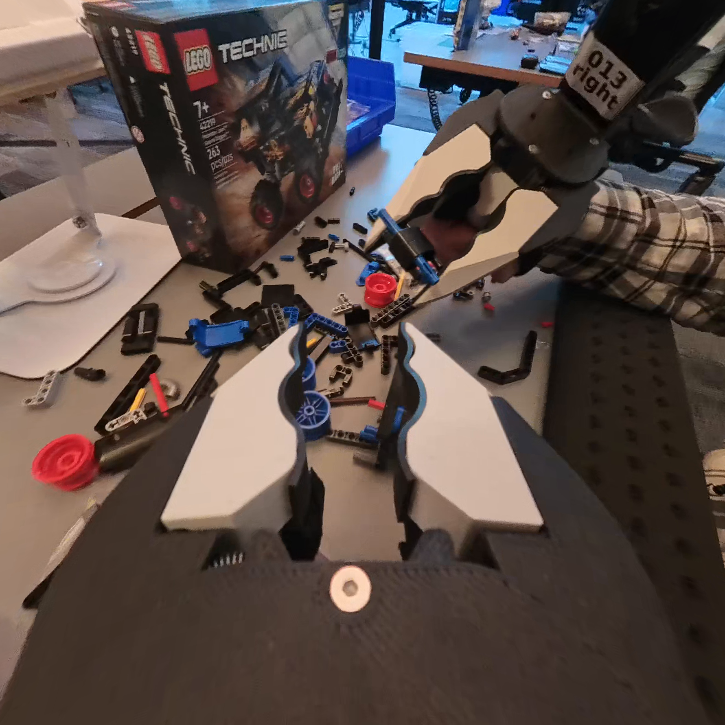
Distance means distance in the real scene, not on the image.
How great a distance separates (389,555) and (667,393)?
24.7 centimetres

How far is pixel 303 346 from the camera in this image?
0.128 m

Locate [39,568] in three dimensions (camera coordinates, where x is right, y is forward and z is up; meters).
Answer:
(-0.182, 0.178, -0.116)

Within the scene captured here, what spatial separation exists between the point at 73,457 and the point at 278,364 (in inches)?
7.78

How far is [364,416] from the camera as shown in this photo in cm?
25.3

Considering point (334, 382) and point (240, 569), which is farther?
point (334, 382)

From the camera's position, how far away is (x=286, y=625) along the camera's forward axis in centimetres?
4.5

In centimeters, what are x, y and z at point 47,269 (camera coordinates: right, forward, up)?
(-31.5, 31.6, 9.3)

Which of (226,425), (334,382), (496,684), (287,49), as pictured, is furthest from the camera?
(287,49)

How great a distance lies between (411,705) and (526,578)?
0.027 meters

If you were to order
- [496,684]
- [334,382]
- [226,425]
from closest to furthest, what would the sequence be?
[496,684] → [226,425] → [334,382]

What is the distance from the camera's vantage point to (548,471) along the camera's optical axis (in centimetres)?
7.3

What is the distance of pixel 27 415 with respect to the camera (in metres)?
0.233

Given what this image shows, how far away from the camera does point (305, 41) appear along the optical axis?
31.2 cm

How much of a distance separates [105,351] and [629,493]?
40.2 cm

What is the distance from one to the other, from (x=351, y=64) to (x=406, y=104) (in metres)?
3.129

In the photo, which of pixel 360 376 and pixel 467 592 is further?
pixel 360 376

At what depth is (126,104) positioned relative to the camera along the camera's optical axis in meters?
0.244

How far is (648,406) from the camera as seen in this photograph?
25.4 centimetres

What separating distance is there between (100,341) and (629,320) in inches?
18.91

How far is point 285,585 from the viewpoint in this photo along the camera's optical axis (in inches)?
1.94

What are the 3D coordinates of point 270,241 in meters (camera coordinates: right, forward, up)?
(-0.108, 0.374, 0.140)

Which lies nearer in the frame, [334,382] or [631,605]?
[631,605]
